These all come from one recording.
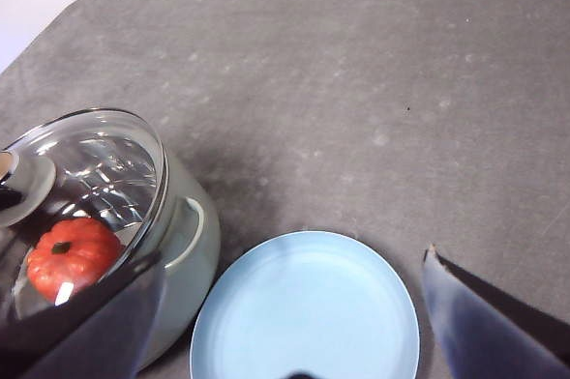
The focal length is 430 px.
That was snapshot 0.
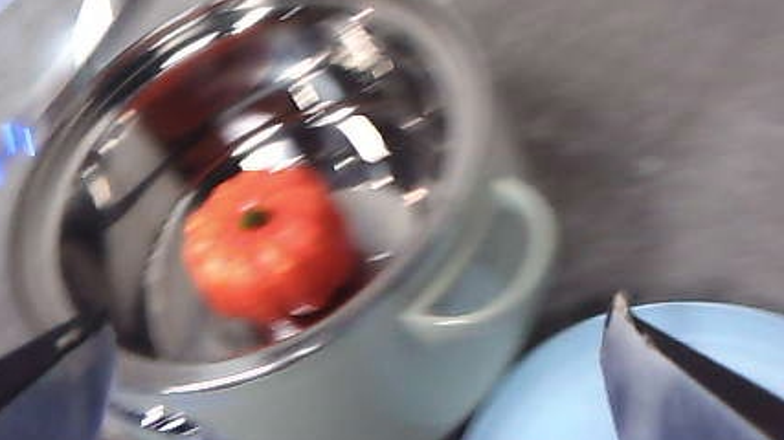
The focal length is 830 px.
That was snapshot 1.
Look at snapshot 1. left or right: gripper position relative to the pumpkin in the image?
right

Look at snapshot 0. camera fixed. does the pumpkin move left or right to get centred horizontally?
right

